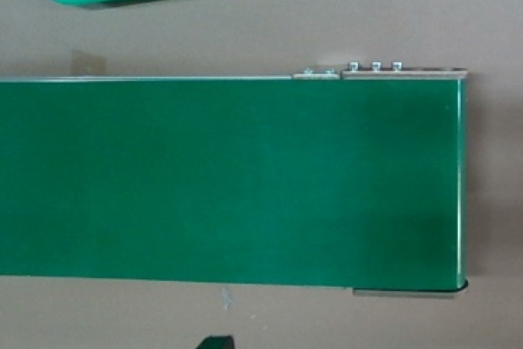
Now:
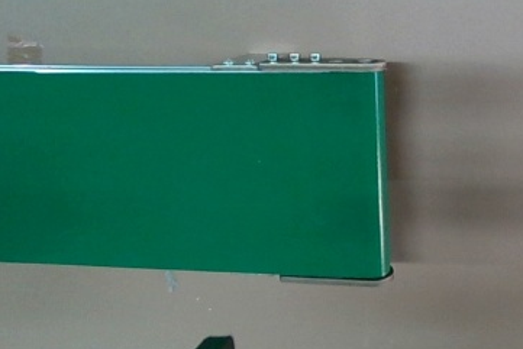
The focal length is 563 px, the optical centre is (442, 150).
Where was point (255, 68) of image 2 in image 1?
[337, 76]
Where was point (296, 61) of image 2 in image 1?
[377, 69]
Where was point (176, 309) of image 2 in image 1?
[230, 326]
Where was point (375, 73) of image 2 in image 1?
[459, 80]
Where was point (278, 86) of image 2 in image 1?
[358, 94]
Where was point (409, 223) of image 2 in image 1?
[475, 236]
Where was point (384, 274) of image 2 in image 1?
[460, 286]
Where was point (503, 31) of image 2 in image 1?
out of view
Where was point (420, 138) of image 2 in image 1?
[489, 148]
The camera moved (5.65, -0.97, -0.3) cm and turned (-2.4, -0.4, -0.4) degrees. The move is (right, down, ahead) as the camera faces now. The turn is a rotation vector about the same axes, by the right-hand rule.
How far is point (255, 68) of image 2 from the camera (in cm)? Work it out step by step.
Same point in image 1: (337, 76)
Lens distortion: small
Corrected for the turn = (337, 76) rotated by (2.4, 0.4, 0.4) degrees = (341, 51)
Shift in x = 341 - 255 = 86 px
Pixels from centre = 341 - 442 = -101 px
Depth = (focal length × move right - pixels from centre × move ahead) / shift = (563 × 5.65 - (-101) × (-0.3)) / 86 = (3180.95 - 30.3) / 86 = 3150.65 / 86 = 36.6 cm
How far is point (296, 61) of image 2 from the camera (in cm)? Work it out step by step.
Same point in image 1: (377, 69)
Lens distortion: small
Corrected for the turn = (377, 69) rotated by (2.4, 0.4, 0.4) degrees = (381, 44)
Shift in x = 381 - 296 = 85 px
Pixels from centre = 381 - 442 = -61 px
Depth = (focal length × move right - pixels from centre × move ahead) / shift = (563 × 5.65 - (-61) × (-0.3)) / 85 = (3180.95 - 18.3) / 85 = 3162.65 / 85 = 37.2 cm
